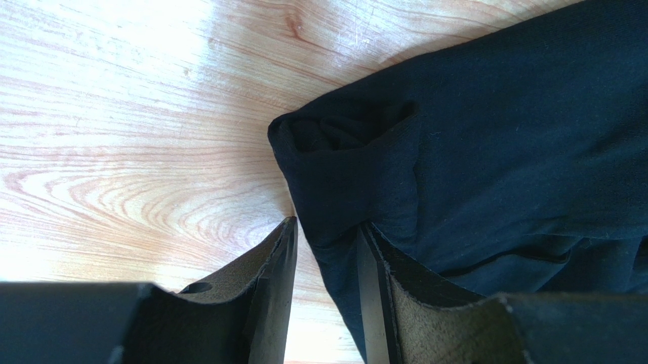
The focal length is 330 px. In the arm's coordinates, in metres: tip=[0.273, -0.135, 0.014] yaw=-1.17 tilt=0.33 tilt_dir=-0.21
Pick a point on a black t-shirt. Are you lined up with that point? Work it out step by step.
Black t-shirt: pixel (494, 136)
Going straight down, the gripper lands at: (326, 226)
Error right in the picture ~ 0.074 m
Error up in the picture ~ 0.038 m
Picture right, in the arm's axes = (cos(yaw), sin(yaw)) = (cos(-1.17), sin(-1.17)) = (0.390, -0.921)
Picture up, in the arm's axes = (-sin(yaw), cos(yaw)) = (0.921, 0.390)
Move = error right * picture right + error up * picture up = 0.074 * (0.390, -0.921) + 0.038 * (0.921, 0.390) = (0.064, -0.053) m
New position = tip + move = (0.273, -0.135) + (0.064, -0.053) = (0.337, -0.188) m
Length of the move = sqrt(0.064**2 + (-0.053)**2) = 0.083 m
Lined up (within 0.02 m)? 0.083 >= 0.02, so no
